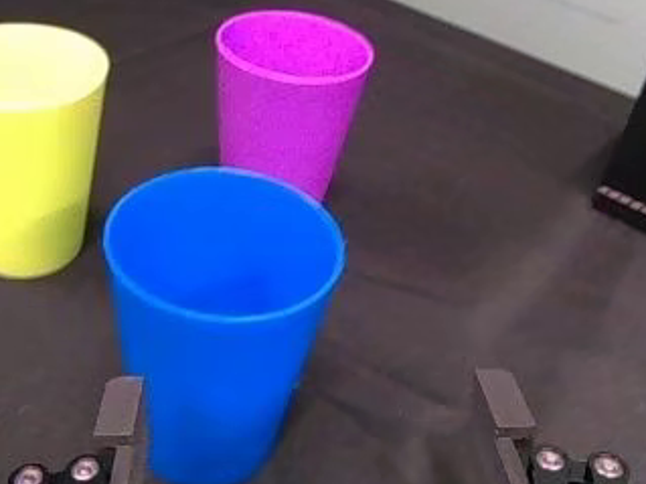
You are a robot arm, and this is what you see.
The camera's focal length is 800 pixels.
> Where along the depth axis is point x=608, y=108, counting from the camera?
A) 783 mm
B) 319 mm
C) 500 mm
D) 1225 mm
C
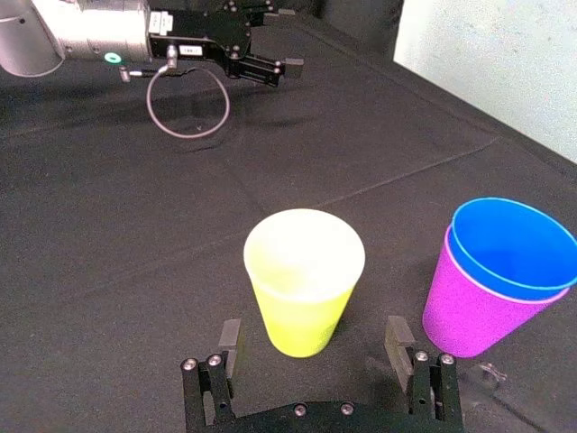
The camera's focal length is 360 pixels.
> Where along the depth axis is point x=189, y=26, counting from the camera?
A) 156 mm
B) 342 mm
B
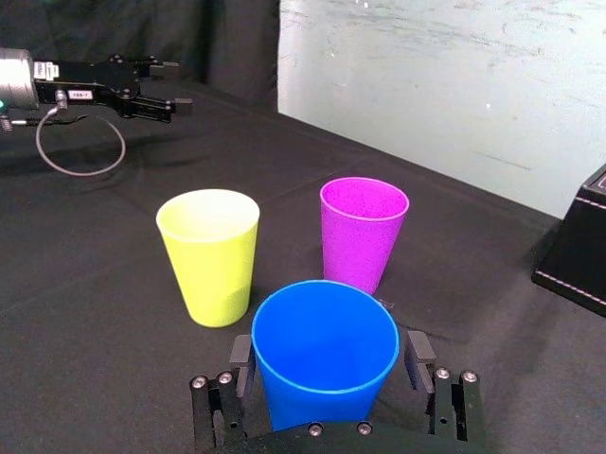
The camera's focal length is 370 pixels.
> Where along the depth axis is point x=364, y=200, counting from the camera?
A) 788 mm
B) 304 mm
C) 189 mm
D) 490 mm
B
